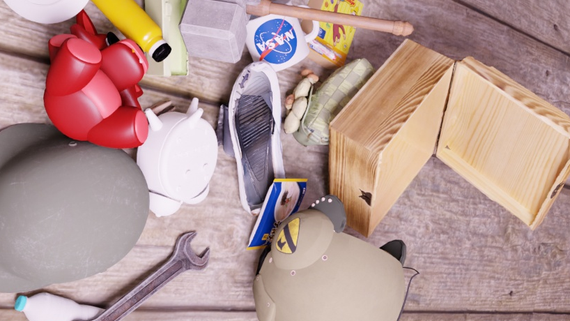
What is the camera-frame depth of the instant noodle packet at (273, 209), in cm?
108.0
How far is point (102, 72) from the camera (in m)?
0.769
